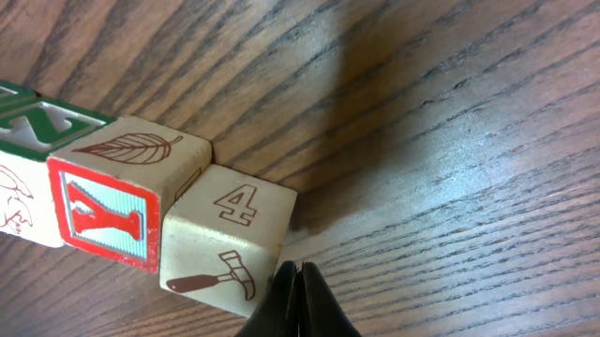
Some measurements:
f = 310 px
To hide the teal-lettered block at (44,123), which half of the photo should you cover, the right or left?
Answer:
Left.
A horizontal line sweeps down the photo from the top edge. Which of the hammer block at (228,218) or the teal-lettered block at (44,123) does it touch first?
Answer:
The teal-lettered block.
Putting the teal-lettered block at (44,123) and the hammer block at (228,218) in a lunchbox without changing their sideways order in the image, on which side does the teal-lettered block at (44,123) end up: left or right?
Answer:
Left.
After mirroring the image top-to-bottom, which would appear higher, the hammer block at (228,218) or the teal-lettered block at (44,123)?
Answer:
The hammer block.
